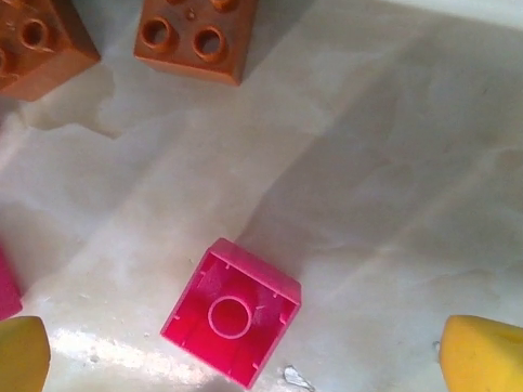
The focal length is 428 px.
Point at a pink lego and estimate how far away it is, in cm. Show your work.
Location: (231, 313)
Endpoints: (203, 361), (263, 262)
Size in pixels = √((263 − 203)² + (361 − 262)²) = 116 px
Real size ≈ 3.5 cm
Depth = focal length × real size / size in pixels = 428 × 3.5 / 116 = 12.9 cm
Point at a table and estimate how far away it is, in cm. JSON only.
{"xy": [416, 183], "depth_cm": 13.9}
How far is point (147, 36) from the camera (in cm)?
12.7
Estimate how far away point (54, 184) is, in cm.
15.5
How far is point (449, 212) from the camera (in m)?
0.14
